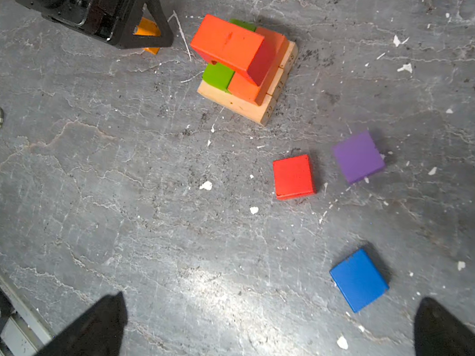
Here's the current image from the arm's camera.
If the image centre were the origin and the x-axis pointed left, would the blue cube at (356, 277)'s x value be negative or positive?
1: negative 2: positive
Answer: 1
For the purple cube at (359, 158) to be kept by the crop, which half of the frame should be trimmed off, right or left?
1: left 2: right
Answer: 1
